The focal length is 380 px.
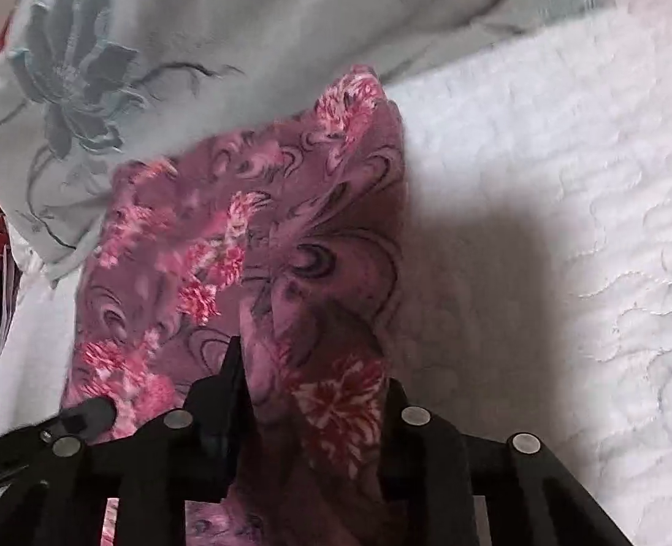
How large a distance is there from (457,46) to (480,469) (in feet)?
0.755

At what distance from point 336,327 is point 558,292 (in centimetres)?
9.2

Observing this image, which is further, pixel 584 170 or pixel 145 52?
pixel 145 52

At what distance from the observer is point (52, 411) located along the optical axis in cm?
29.1

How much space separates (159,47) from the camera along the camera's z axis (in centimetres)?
20.6

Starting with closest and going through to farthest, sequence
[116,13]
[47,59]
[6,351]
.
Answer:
[116,13], [47,59], [6,351]

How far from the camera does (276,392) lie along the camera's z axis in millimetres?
84

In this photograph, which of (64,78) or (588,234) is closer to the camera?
(588,234)

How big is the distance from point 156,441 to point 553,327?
130 mm

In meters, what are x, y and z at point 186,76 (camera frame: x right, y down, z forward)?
(-0.101, -0.136, 0.221)

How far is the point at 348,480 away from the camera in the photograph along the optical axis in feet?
0.235

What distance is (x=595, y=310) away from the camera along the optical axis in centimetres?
11.5

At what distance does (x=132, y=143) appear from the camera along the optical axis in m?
0.259

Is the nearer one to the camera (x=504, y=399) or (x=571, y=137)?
(x=504, y=399)

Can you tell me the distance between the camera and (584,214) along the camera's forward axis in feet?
0.425

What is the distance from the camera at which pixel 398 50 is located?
8.24 inches

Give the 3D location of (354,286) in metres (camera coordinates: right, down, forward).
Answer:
(0.005, 0.003, 0.094)

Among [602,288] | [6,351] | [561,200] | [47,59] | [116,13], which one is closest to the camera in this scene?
[602,288]

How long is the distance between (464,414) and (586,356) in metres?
0.050

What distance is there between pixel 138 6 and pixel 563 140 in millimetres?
271

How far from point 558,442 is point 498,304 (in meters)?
0.058

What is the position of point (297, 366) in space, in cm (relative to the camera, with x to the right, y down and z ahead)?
(-0.9, 2.1, 8.4)

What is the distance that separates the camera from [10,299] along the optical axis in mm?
569
